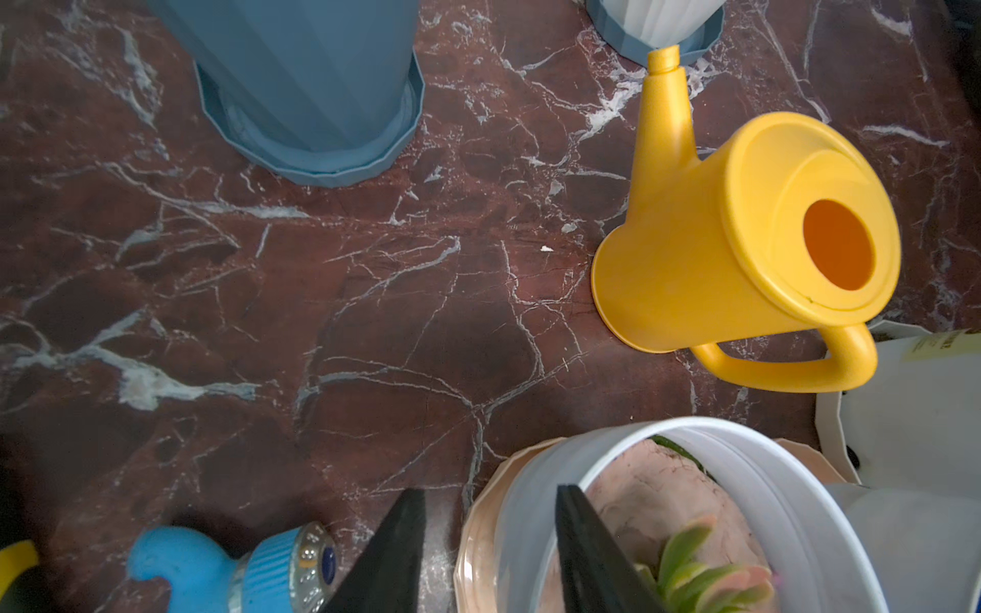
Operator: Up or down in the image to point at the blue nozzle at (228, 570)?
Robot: down
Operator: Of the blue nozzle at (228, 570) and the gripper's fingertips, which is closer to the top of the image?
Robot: The gripper's fingertips
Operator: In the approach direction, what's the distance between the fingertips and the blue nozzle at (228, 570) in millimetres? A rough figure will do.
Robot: 27
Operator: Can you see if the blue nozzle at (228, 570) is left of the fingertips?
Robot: Yes
